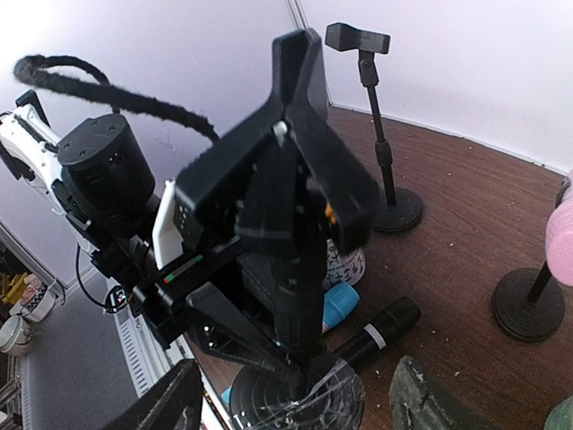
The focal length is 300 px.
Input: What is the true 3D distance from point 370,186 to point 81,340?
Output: 0.721m.
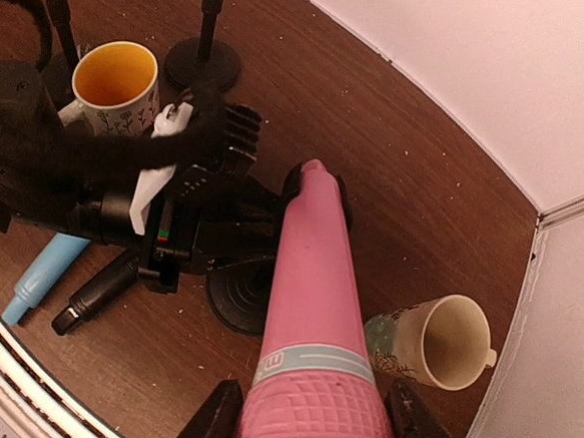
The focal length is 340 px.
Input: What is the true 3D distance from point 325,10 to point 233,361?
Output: 0.620m.
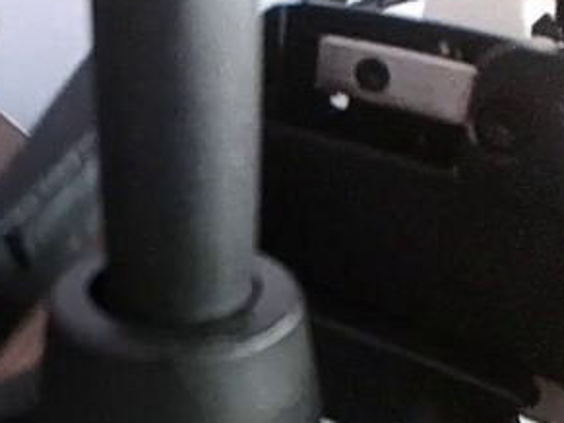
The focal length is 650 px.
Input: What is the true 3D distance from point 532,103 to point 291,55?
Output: 0.042m.
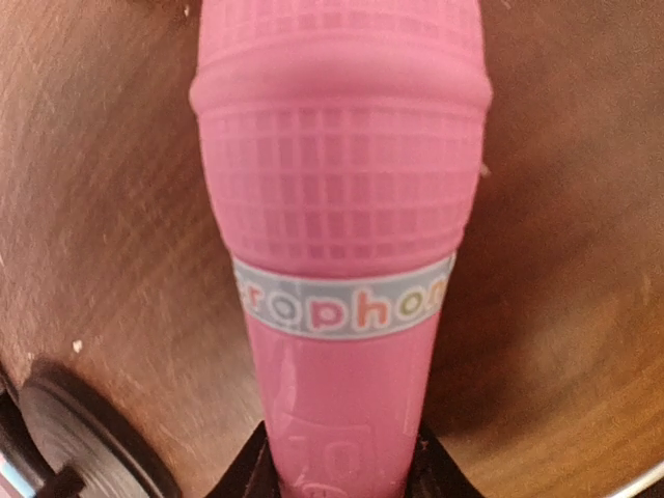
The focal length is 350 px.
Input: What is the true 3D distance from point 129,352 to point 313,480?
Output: 0.086m.
